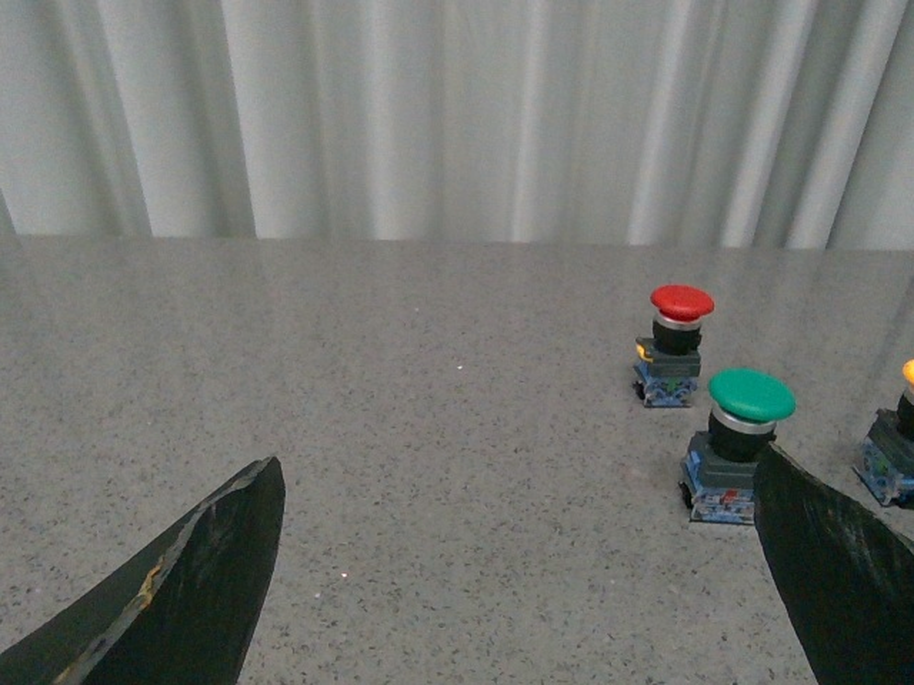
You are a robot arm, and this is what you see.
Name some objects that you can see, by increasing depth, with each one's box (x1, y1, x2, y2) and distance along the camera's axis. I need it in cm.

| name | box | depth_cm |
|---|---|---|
| green button | [708, 368, 795, 422] | 26.2 |
| red button | [651, 284, 714, 323] | 35.0 |
| white curtain | [0, 0, 914, 248] | 61.1 |

